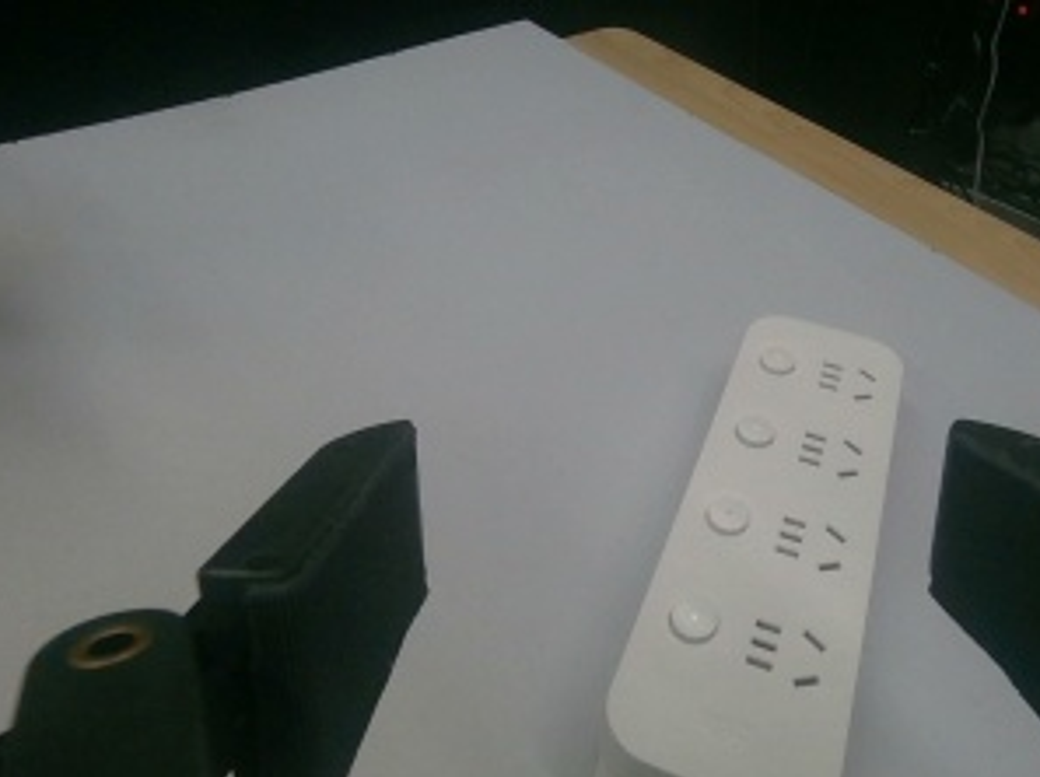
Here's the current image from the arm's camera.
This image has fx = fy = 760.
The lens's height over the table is 0.24 metres.
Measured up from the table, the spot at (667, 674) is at 0.03 metres.
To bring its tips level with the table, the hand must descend 0.16 metres.
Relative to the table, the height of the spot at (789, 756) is 0.03 metres.
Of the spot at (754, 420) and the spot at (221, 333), the spot at (754, 420) is higher.
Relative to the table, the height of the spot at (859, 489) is 0.03 metres.
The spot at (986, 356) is 0.00 metres above the table.
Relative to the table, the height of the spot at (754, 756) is 0.03 metres.
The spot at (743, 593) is 0.03 metres above the table.
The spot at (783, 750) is 0.03 metres above the table.
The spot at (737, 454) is 0.03 metres above the table.
